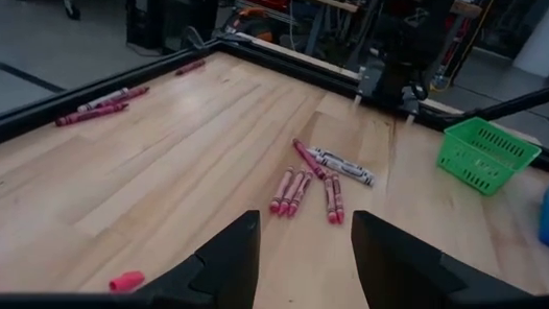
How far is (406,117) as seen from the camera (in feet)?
2.135

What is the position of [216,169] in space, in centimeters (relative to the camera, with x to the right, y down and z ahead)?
(-6.6, 1.7, 38.5)

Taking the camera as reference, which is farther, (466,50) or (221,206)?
(466,50)

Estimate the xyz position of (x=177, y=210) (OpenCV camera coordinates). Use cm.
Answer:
(-9.1, 5.3, 31.9)

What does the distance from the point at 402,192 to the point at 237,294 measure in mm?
405

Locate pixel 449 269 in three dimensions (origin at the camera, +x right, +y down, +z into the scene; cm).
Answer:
(3.5, 2.3, 6.6)

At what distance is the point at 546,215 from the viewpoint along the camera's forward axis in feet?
1.404

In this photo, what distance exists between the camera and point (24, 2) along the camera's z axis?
3.127 m

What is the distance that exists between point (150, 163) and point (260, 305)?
0.197 meters

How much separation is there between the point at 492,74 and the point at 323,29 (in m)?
3.357

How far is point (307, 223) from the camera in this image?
344 millimetres

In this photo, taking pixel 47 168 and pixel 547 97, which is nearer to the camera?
pixel 47 168

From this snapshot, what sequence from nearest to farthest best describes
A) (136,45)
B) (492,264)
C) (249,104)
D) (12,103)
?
1. (492,264)
2. (249,104)
3. (12,103)
4. (136,45)

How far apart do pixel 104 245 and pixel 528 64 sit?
596.4 centimetres

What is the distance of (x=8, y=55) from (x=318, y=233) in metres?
2.709

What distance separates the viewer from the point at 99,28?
3043mm

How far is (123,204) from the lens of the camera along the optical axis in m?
0.309

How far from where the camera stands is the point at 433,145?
0.586 metres

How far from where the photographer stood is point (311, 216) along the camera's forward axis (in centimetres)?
35.5

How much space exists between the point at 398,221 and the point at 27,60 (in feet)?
8.745

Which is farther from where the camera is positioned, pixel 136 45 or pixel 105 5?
pixel 105 5

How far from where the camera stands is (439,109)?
71.2 cm

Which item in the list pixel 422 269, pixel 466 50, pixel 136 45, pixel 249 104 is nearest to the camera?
pixel 422 269
